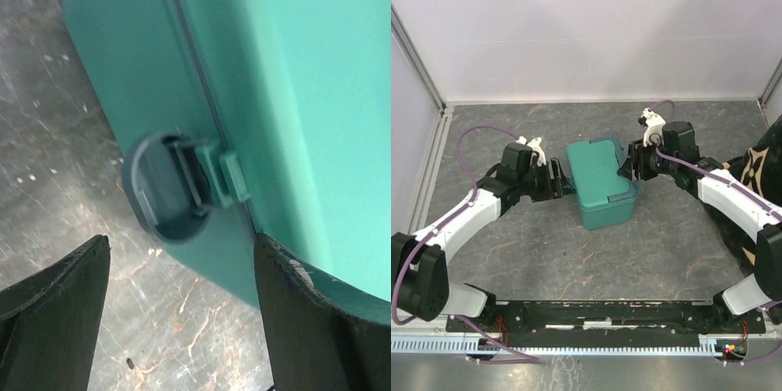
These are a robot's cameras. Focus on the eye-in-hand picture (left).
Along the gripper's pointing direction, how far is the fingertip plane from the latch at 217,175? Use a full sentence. Only counting the approach direction, the latch at 217,175 is forward of the fingertip plane by 0.5 inches.
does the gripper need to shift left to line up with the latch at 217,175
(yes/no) No
